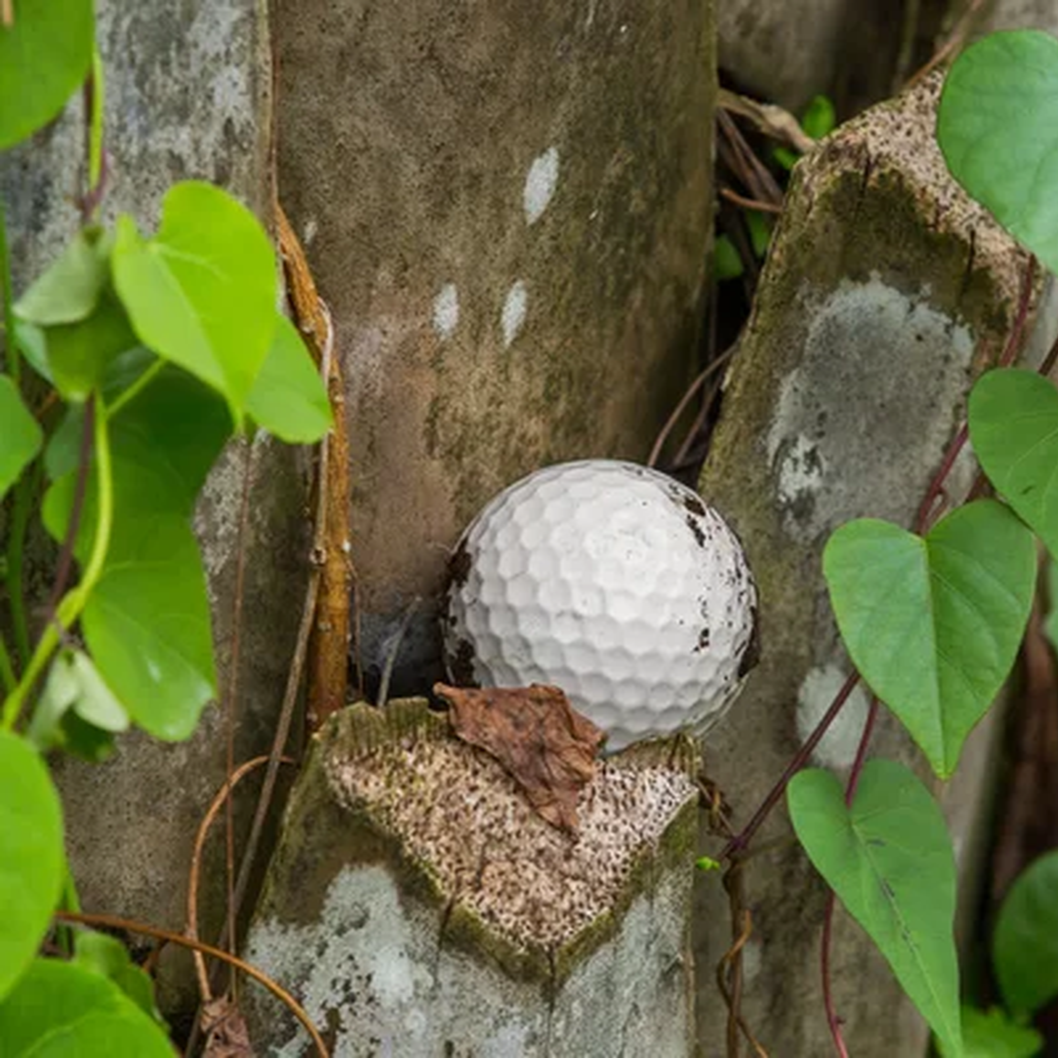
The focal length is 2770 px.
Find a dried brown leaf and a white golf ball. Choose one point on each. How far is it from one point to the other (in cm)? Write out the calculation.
Dried brown leaf: at (532, 741), depth ≈ 35.4 cm
White golf ball: at (604, 599), depth ≈ 36.1 cm
Difference in the image plane ≈ 2.0 cm
Depth difference = 36.1 - 35.4 = 0.7 cm
Straight-line distance = √(difference in the image plane² + depth difference²) = √(2.0² + 0.7²) = 2.1 cm
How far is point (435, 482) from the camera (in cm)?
38.4
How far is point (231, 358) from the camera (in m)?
0.295
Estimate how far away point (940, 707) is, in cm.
34.9
